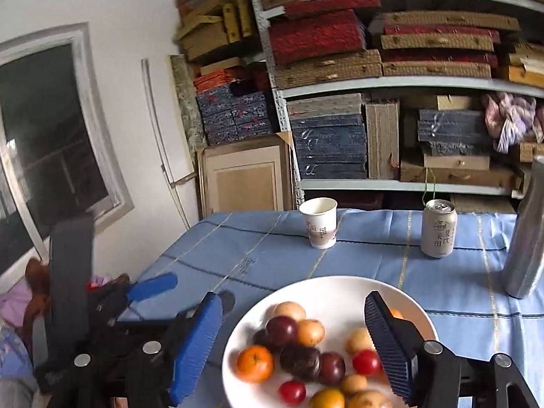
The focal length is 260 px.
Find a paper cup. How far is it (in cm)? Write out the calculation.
Pixel: (319, 213)
Edges: (318, 198), (318, 248)
Apparent size = 248 - 198 = 50 px
Physical size ≈ 10.0 cm
Depth = focal length * physical size / apparent size = 260 * 10.0 / 50 = 52.0 cm
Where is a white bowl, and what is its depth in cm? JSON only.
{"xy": [333, 300], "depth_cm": 36.8}
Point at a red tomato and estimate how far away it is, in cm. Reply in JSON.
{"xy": [366, 361], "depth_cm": 24.2}
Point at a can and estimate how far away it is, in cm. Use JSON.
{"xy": [439, 218], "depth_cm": 38.3}
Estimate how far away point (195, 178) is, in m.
1.633
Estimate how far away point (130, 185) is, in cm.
122.9
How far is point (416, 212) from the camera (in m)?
0.541
